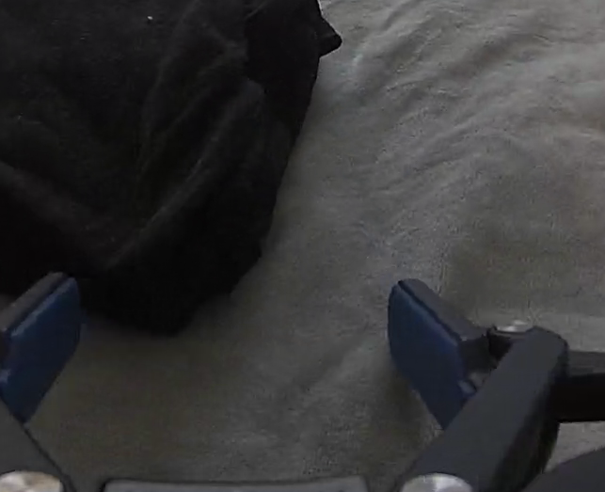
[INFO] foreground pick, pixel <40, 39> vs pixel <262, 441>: pixel <262, 441>
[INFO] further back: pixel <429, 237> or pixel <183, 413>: pixel <429, 237>
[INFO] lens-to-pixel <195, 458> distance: 14.7 centimeters
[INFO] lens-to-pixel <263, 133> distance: 19.6 centimeters
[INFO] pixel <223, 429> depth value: 15.2 centimeters
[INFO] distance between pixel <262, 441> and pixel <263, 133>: 8.8 centimeters
